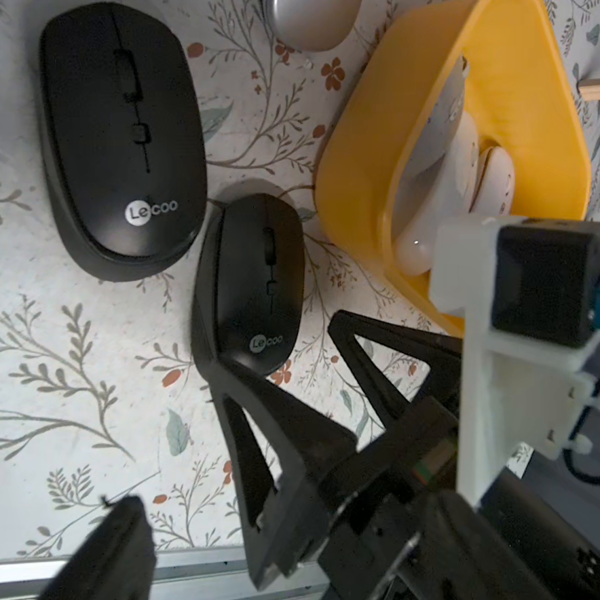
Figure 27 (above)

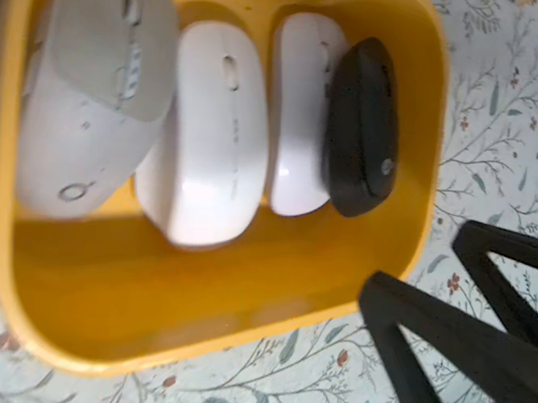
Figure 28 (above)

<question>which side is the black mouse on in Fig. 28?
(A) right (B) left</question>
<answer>(A) right</answer>
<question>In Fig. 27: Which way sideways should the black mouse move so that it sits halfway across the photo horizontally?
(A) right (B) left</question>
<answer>(A) right</answer>
